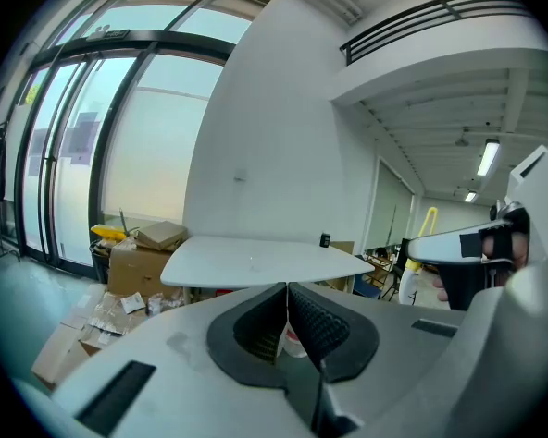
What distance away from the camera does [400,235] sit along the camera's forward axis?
127.14 inches

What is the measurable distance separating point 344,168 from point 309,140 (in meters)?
0.575

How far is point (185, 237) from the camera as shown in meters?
0.867

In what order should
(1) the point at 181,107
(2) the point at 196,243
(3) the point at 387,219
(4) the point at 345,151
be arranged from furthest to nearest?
(3) the point at 387,219
(4) the point at 345,151
(1) the point at 181,107
(2) the point at 196,243

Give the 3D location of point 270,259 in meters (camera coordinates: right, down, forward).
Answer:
(-0.019, 0.219, 0.746)

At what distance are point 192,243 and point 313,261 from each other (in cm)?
72.9

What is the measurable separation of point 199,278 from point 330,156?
1.509 metres

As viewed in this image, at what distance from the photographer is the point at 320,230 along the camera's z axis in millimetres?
1421

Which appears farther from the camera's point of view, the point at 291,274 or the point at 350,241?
the point at 350,241

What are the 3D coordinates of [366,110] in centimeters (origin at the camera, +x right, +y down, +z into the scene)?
(122.3, -147.1, 135.7)

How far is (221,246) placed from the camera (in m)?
0.828

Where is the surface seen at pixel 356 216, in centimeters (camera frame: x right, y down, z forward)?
(111.5, -2.7, 170.6)

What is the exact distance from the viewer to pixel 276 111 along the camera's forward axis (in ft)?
3.298

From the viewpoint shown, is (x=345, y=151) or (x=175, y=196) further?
(x=345, y=151)

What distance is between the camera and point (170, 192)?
1047mm

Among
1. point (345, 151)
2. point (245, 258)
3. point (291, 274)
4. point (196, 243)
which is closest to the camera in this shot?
point (291, 274)

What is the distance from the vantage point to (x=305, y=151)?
1.185 metres

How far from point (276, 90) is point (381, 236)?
3225mm

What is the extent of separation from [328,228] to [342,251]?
0.460m

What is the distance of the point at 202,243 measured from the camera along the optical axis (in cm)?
80.9

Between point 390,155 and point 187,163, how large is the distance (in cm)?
314.8

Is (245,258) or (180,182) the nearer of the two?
(245,258)

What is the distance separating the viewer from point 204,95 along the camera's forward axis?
3.221ft
